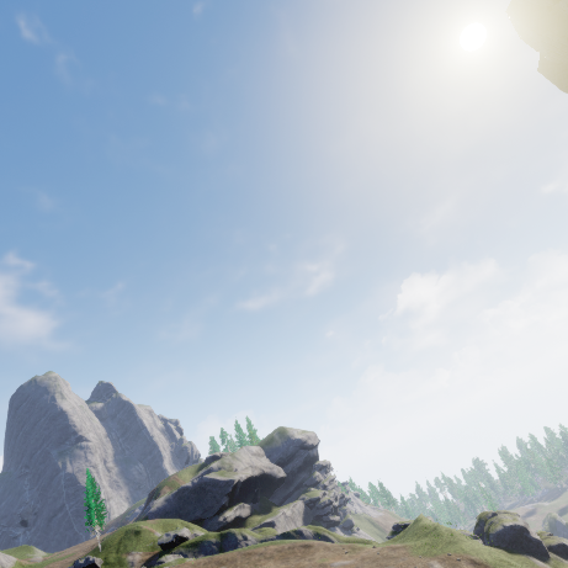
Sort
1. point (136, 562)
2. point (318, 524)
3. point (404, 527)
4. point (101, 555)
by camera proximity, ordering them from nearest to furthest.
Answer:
point (404, 527), point (136, 562), point (101, 555), point (318, 524)

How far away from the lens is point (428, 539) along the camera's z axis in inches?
1140

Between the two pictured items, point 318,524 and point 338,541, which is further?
point 318,524

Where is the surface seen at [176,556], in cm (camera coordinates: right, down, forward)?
(-1097, 2756, 4018)

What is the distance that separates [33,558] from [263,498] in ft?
136

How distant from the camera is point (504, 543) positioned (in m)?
44.1

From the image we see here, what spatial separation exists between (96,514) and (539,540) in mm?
54254

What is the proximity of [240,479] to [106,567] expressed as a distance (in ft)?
84.2

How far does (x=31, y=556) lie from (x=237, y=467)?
130 feet

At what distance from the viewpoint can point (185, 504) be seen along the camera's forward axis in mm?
65433

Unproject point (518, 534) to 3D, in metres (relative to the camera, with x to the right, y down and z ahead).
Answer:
(25.93, 27.78, 44.82)

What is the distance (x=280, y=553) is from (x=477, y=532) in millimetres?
26158

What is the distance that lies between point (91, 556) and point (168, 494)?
19.3 meters

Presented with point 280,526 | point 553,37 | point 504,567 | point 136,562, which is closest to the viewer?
point 553,37

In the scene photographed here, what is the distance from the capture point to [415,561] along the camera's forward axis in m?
26.3

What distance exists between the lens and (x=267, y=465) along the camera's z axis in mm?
79252

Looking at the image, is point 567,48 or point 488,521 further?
point 488,521

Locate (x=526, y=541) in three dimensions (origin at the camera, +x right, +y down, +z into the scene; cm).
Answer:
(2672, 2842, 4456)

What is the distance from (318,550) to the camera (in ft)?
109

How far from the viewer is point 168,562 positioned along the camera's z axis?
127 feet

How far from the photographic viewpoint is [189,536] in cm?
4988

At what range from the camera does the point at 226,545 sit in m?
46.2

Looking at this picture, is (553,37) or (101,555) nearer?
(553,37)
